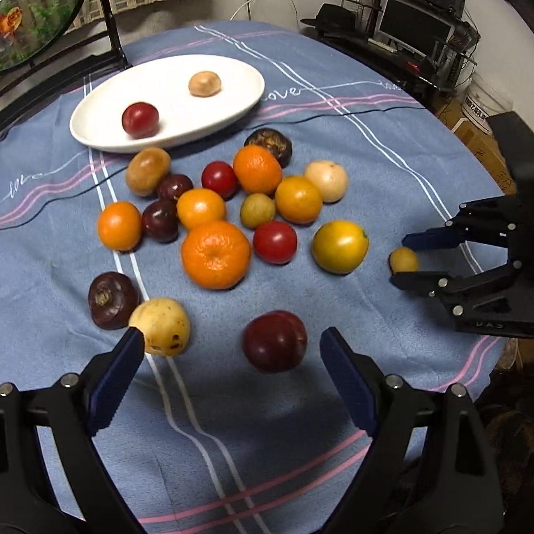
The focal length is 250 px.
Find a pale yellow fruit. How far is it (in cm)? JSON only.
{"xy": [162, 326], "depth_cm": 13.8}
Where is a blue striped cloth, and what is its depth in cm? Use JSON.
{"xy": [272, 411], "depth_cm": 13.8}
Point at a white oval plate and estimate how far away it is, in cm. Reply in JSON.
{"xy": [231, 74], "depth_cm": 29.1}
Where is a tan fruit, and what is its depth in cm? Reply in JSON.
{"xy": [205, 84], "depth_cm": 26.4}
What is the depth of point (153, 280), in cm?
18.2
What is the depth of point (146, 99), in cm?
28.8
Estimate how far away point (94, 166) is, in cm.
23.6
